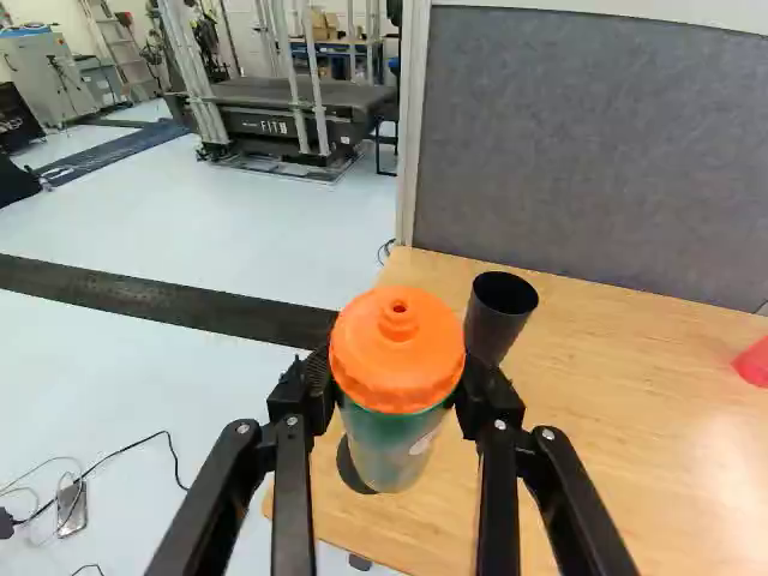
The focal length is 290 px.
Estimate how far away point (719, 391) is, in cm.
47.0
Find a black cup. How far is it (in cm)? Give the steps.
Location: (498, 315)
Endpoints: (469, 299), (520, 332)
Apparent size = √((520 - 469)² + (332 - 299)²) = 61 px
Real size ≈ 8.0 cm
Depth = focal length × real size / apparent size = 290 × 8.0 / 61 = 38.0 cm
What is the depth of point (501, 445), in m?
0.114
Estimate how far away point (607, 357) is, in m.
0.520
